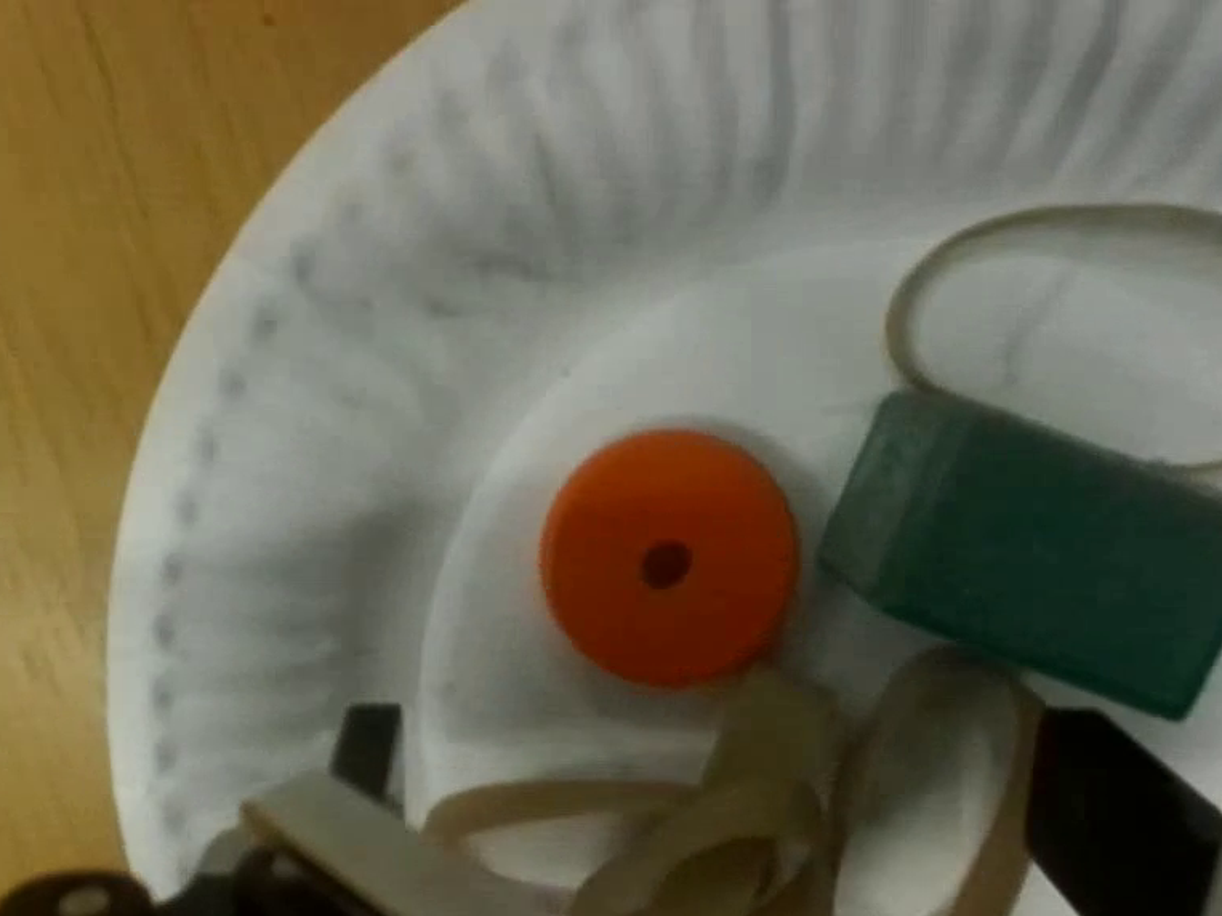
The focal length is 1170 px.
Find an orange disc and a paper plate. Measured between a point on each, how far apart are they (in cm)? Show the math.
Orange disc: at (668, 554), depth ~ 17.9 cm
Paper plate: at (577, 250), depth ~ 17.3 cm
Difference in the image plane ~ 4.7 cm
Depth difference = 17.9 - 17.3 = 0.6 cm
Total distance = sqrt(difference in the image plane**2 + depth difference**2) = sqrt(4.7**2 + 0.6**2) = 4.7 cm
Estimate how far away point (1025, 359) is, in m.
0.17
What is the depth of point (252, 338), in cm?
16.8
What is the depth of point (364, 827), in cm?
11.3
